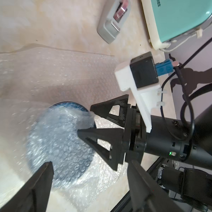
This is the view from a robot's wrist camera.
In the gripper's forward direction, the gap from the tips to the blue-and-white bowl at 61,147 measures 68mm.
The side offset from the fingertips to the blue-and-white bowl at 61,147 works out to 42mm left.
